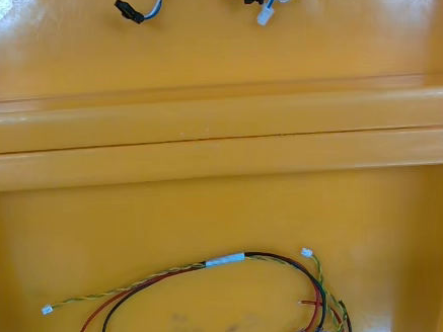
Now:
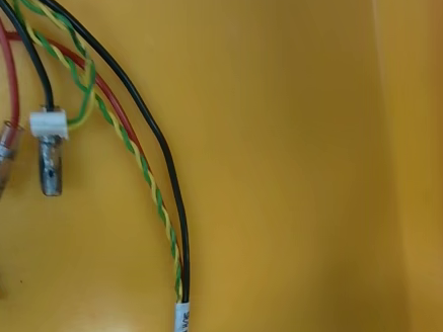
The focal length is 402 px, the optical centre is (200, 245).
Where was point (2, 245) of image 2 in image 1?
out of view
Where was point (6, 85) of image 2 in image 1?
[306, 316]
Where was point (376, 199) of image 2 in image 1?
out of view
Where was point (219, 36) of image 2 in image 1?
[387, 318]
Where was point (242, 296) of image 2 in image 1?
out of view
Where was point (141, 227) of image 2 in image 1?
out of view
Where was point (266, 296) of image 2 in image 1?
out of view
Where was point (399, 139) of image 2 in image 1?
out of view
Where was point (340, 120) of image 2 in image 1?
out of view
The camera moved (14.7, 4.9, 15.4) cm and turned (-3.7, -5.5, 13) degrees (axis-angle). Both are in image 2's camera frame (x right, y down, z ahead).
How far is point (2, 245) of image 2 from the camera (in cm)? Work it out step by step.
Match in image 1: out of view, so can't triangulate
Depth by eye ≈ 11.7 cm
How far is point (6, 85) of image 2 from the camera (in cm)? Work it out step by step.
Match in image 1: (306, 316)
Lens distortion: small
Without the rotation = (306, 316) rotated by (3.7, 5.5, -13) degrees = (358, 261)
Parallax in x = 358 - 6 = 352 px
Pixels from centre = 358 - 200 = 158 px
Depth = (focal length * move right - pixels from centre * move ahead) / parallax = (402 * 14.7 - 158 * 15.4) / 352 = (5909.4 - 2433.2) / 352 = 3476.2 / 352 = 9.9 cm
